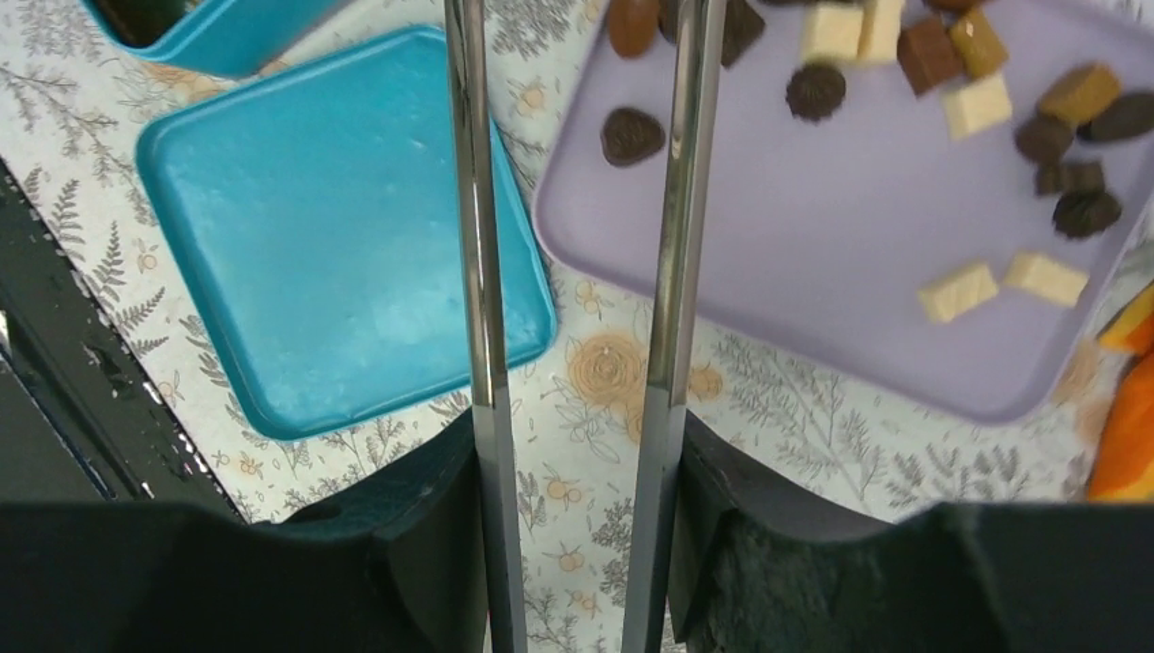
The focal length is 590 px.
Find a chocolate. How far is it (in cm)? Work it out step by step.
Location: (630, 132)
Opposite edges: (633, 109), (633, 163)
Size in pixels = 163 − 109 = 54 px
Actual size ≈ 2.7 cm
Depth = focal length × actual size / size in pixels = 590 × 2.7 / 54 = 29.5 cm
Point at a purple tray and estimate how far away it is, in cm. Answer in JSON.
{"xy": [859, 204], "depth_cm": 31.8}
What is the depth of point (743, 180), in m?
0.316
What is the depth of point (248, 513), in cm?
34.8
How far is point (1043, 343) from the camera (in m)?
0.330
